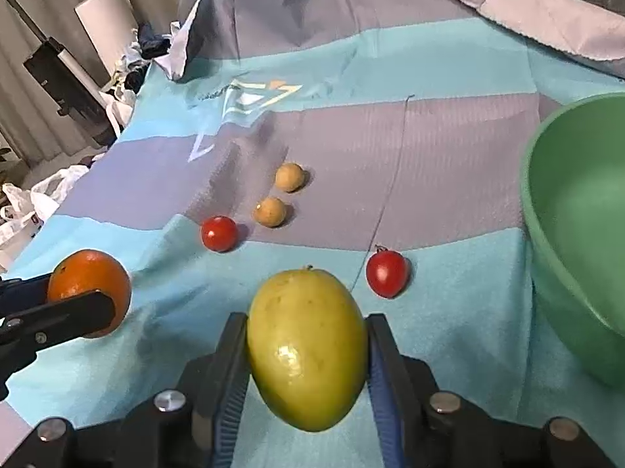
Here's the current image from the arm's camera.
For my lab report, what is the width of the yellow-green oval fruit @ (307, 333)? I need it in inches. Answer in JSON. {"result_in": 1.2}
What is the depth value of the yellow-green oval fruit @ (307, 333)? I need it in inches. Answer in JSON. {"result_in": 3.8}
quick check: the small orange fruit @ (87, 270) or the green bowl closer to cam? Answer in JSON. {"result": "small orange fruit"}
